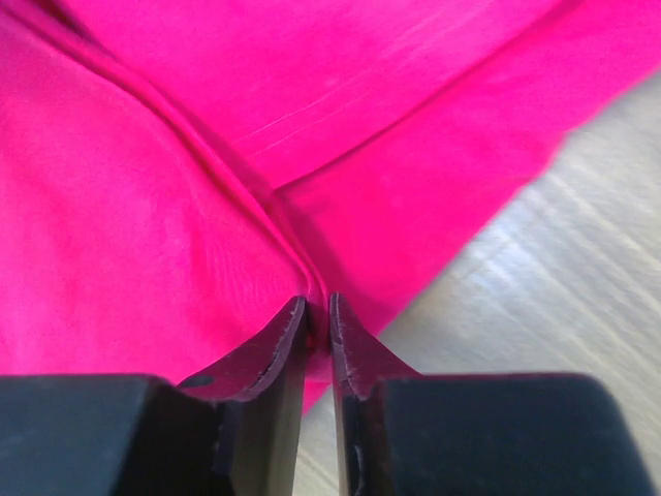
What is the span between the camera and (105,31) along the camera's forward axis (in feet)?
0.502

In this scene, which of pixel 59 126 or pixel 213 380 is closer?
pixel 213 380

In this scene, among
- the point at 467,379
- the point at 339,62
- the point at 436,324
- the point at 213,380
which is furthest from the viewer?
the point at 436,324

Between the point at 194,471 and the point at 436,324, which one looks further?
the point at 436,324

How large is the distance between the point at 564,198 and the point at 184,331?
6.44 inches

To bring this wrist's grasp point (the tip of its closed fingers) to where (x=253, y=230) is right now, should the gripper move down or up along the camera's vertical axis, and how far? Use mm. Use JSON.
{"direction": "up", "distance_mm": 27}

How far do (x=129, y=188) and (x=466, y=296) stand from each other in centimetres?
14.6

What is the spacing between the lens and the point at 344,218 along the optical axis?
16.0cm

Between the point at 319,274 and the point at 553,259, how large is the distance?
3.66 inches

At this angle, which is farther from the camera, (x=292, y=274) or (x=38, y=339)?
(x=38, y=339)

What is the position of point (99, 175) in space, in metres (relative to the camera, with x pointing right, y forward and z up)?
(-0.097, 0.168, 0.032)

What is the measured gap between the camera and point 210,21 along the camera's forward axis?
0.149 m

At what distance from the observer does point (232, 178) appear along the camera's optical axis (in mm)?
157

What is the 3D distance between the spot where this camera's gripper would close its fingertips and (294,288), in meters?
0.018

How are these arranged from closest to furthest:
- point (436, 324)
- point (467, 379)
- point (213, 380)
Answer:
point (467, 379)
point (213, 380)
point (436, 324)

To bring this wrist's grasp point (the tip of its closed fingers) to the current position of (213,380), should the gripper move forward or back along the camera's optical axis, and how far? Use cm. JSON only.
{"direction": "back", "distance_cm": 7.6}

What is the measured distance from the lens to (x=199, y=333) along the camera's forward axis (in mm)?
173

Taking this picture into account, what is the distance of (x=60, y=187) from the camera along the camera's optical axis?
0.567 feet

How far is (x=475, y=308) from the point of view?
0.169 metres

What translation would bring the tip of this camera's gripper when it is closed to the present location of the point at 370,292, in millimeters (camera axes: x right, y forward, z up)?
(20, 15, 2)

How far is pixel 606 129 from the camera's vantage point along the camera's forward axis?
15.0cm

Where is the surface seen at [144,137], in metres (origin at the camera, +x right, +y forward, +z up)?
(-0.076, 0.163, 0.046)

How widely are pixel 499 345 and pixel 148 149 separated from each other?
165 millimetres

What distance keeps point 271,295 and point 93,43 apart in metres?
0.120

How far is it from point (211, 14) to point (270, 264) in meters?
0.095

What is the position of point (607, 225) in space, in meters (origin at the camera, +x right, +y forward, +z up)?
(0.106, 0.156, 0.010)

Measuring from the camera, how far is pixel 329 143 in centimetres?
15.4
